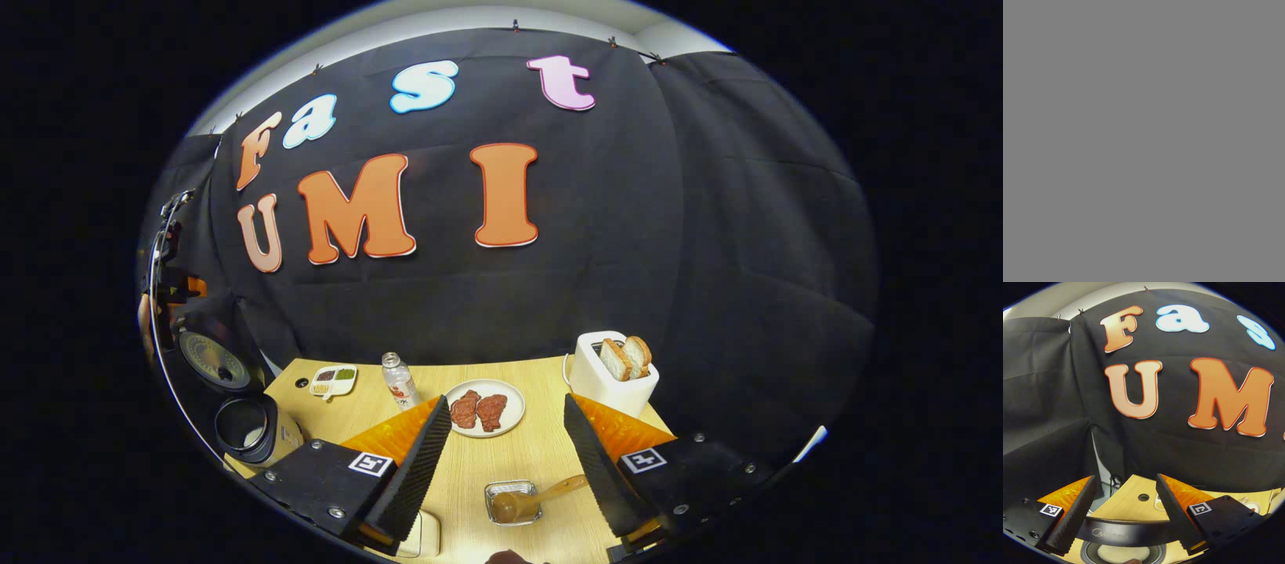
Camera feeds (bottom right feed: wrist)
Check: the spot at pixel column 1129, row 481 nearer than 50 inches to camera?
Yes.
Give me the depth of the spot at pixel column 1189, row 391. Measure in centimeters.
Estimated at 46.7 centimeters.
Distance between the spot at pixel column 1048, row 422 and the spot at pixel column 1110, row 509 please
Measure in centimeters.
Roughly 60.6 centimeters in a straight line.
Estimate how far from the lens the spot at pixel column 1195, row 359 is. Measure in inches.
Depth: 15.8 inches.
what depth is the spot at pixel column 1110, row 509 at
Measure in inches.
The spot at pixel column 1110, row 509 sits about 17.0 inches away.
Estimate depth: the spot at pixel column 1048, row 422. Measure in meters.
Looks like 0.536 meters.
